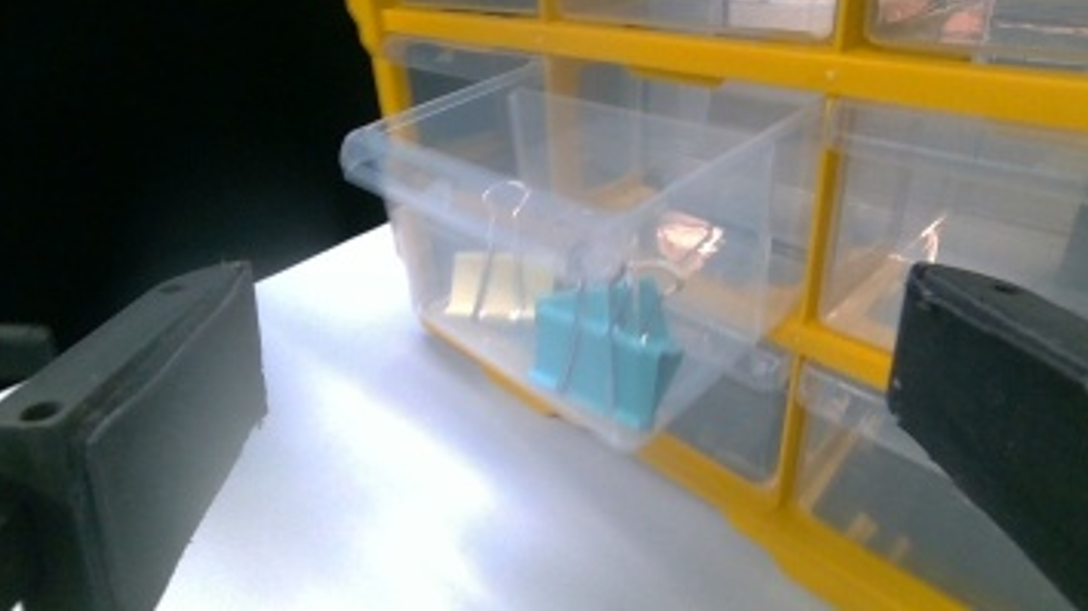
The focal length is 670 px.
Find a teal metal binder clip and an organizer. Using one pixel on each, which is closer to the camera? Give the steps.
Teal metal binder clip: pixel (610, 357), depth ≈ 18.7 cm
Organizer: pixel (640, 7), depth ≈ 24.7 cm
Depths: 18.7 < 24.7
Closer: teal metal binder clip
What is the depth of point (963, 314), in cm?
7.8
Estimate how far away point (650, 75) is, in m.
0.253
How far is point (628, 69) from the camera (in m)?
0.260
